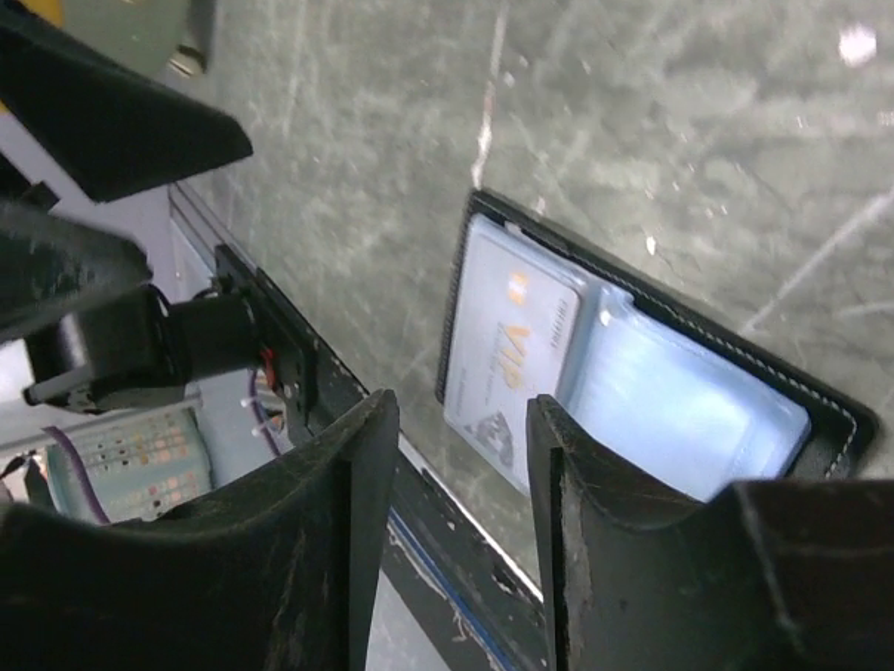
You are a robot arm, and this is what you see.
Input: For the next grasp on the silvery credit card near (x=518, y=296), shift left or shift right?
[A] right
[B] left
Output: A
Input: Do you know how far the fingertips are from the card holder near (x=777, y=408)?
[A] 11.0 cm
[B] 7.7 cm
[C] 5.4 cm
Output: B
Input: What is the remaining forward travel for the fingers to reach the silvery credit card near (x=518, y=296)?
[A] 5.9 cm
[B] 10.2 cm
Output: A
